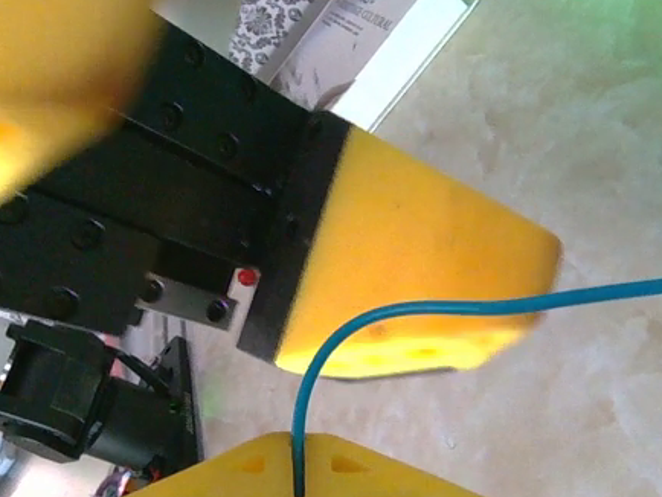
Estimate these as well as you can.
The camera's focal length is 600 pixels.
Which is nearest the camera out of point (298, 461) and point (311, 252)?
Point (298, 461).
Find the distance between point (298, 461) and point (649, 464).
18.7 cm.
Quick check: how far is point (363, 308) from point (311, 252)?
1.8 cm.
I need to know: is point (23, 48) nearer the camera than point (649, 464) is? (Y/N)
Y.
Point (363, 308) and point (461, 102): which is further from the camera?
Point (461, 102).
Could you tell me how far apart point (461, 102) and point (23, 48) really are?
38.9 cm.
